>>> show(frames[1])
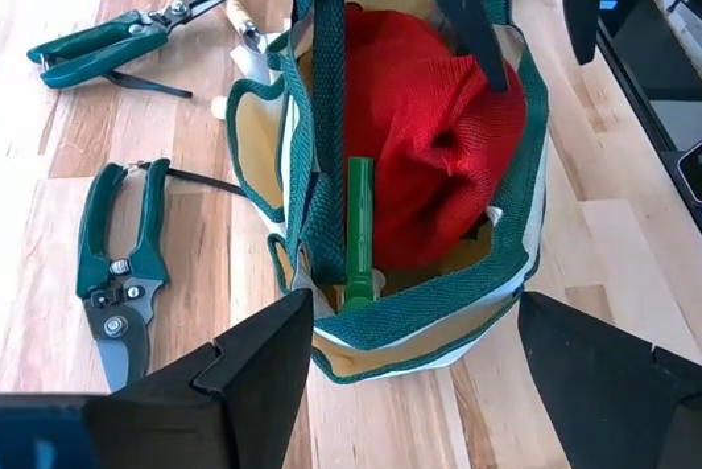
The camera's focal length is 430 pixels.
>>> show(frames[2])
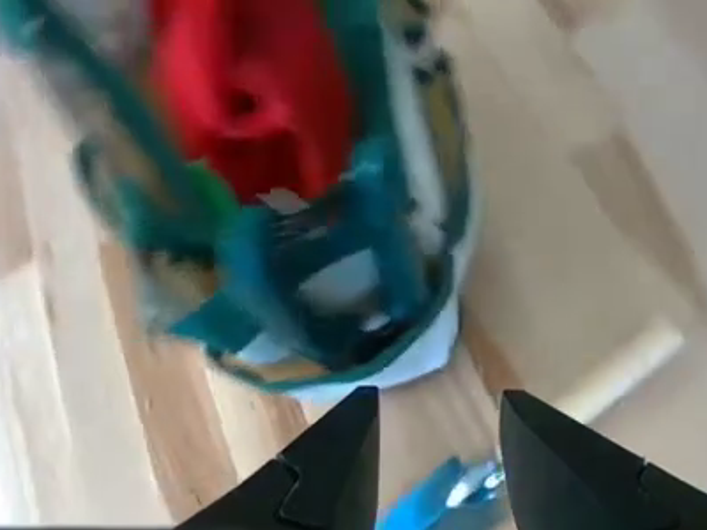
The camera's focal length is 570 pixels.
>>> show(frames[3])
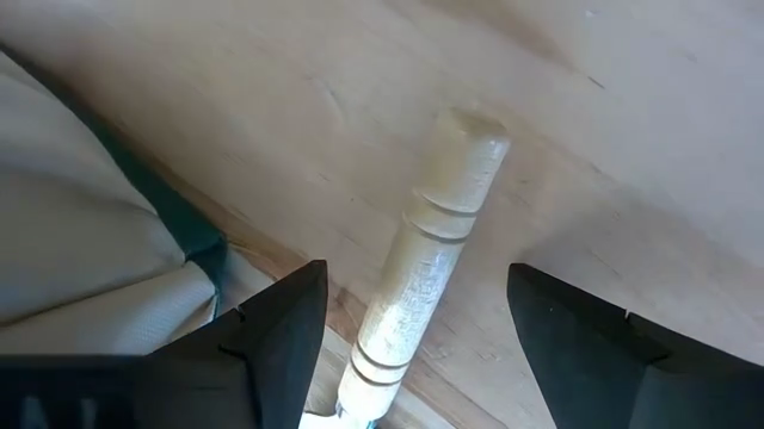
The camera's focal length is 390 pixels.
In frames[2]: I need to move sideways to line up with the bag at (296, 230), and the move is 4 centimetres to the left.
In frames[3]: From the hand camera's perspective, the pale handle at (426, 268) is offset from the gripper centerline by 1 centimetre up.
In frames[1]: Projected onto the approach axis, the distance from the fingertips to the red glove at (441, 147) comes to 6 centimetres.
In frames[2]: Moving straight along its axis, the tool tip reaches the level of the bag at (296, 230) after 7 centimetres.
